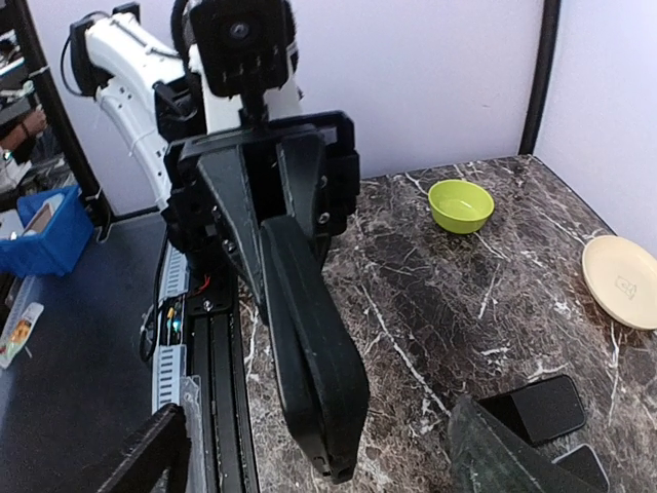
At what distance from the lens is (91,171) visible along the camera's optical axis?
60.0 cm

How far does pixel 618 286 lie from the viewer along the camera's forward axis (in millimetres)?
434

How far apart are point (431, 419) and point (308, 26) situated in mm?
617

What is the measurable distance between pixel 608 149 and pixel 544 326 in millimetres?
418

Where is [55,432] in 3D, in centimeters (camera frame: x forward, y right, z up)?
(34.7, -36.7, -25.9)

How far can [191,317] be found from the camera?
0.482 meters

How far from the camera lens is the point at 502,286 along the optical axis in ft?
1.563

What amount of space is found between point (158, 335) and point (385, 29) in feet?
2.092

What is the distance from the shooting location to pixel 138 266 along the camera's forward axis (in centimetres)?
56.9

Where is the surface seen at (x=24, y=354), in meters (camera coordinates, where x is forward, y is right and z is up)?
(0.438, -0.508, -0.185)

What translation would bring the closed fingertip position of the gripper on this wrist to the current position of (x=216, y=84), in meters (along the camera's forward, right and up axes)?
(0.040, -0.044, 0.120)

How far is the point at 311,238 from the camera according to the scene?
0.431ft

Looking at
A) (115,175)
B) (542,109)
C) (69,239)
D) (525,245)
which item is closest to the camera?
(525,245)

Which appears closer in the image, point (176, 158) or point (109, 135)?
point (176, 158)

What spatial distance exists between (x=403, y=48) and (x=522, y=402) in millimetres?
612

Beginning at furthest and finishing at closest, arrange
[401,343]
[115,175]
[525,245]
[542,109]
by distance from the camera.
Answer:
[542,109]
[115,175]
[525,245]
[401,343]

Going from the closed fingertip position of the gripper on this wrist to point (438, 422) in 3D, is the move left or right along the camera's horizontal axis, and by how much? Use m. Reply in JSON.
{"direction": "right", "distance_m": 0.135}

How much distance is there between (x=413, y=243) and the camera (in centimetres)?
55.6

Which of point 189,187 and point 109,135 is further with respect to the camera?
point 109,135

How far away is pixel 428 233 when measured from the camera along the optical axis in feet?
1.870

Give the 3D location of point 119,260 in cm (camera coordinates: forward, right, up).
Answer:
(58.7, -37.3, -2.5)

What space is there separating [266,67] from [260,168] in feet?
0.161

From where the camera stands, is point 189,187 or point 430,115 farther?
point 430,115

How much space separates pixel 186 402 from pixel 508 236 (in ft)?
1.829

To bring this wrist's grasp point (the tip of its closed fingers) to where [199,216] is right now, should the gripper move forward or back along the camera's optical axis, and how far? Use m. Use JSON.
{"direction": "forward", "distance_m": 0.088}

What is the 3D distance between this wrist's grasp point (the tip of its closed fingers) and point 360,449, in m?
0.300

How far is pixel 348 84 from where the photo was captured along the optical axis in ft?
2.014
